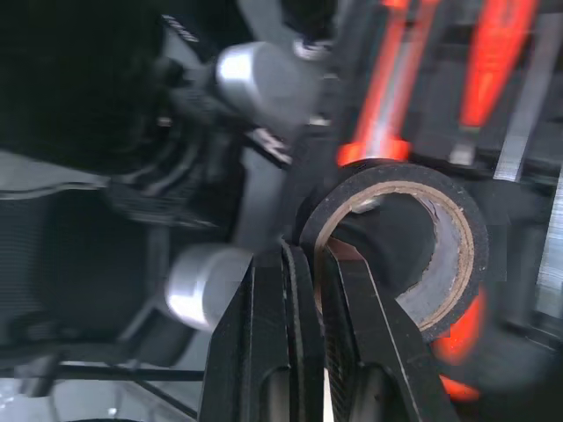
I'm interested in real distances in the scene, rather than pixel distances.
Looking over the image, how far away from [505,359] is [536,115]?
106mm

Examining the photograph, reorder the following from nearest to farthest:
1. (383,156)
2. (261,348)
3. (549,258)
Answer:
(261,348) → (549,258) → (383,156)

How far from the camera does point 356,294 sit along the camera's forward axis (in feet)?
0.226

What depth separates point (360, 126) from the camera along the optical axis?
0.590ft

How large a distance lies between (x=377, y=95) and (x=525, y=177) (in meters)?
0.079

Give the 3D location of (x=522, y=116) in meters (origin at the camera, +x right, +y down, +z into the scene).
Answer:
(0.109, -0.042, 0.152)

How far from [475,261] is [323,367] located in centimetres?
6.8

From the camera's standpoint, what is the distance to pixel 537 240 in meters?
0.140

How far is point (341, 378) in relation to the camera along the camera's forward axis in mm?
65

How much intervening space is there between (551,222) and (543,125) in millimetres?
44

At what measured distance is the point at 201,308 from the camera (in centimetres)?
34.9

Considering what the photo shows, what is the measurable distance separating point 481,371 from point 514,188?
79 mm

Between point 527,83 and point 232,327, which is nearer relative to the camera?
point 232,327

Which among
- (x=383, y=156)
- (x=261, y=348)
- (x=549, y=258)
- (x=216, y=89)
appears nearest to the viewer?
(x=261, y=348)

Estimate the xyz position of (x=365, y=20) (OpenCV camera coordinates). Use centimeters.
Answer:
(4.8, -10.6, 19.2)

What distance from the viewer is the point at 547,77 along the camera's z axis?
0.502 ft

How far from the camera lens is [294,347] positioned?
61 mm

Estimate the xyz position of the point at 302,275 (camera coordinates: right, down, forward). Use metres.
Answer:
(0.005, 0.014, 0.073)

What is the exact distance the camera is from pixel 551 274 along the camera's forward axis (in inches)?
5.36

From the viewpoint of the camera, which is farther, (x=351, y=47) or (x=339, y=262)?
(x=351, y=47)

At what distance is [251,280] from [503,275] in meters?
0.118

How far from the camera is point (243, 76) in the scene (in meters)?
0.346

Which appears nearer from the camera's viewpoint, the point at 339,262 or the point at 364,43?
the point at 339,262
